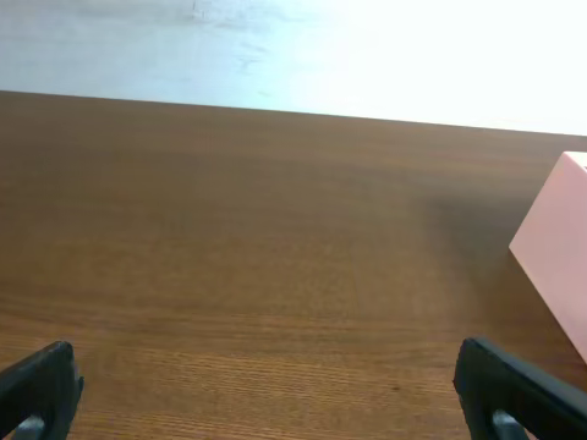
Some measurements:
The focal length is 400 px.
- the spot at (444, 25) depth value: 53.6cm
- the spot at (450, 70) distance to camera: 57.2cm
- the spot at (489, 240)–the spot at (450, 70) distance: 28.9cm
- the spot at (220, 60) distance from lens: 57.0cm
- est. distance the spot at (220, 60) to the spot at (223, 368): 45.5cm
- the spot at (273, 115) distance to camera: 59.7cm
